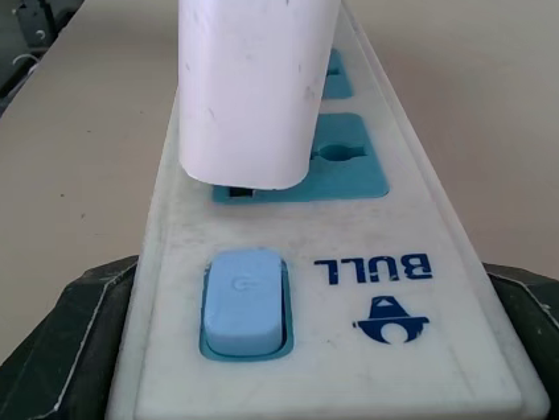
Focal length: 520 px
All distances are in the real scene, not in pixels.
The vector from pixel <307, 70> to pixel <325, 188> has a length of 2.5 centimetres.
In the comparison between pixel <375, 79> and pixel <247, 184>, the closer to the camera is pixel <247, 184>.
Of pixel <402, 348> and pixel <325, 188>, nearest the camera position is pixel <402, 348>.
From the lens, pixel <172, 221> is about 8.6 centimetres away.
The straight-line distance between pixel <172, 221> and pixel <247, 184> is 1.5 centimetres.
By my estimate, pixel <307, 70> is 7.3 centimetres from the camera.
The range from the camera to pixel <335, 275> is 7.6 centimetres.
